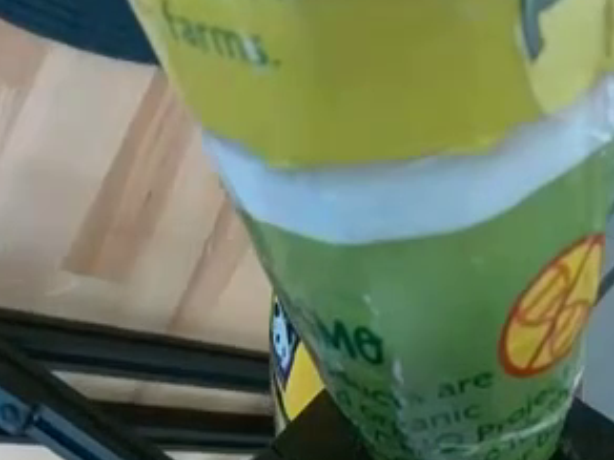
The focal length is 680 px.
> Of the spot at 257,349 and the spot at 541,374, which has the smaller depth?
spot at 541,374
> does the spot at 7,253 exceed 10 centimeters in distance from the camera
yes
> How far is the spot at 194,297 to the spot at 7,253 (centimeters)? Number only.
10.3
